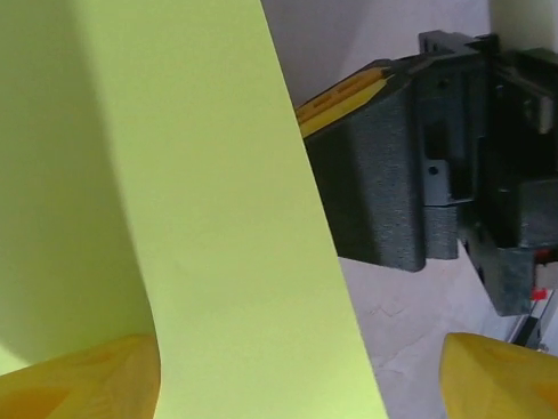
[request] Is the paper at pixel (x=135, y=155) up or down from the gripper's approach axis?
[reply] up
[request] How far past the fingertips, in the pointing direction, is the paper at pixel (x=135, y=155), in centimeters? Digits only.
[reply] 1.1
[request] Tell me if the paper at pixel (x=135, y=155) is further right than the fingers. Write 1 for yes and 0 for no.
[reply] 0
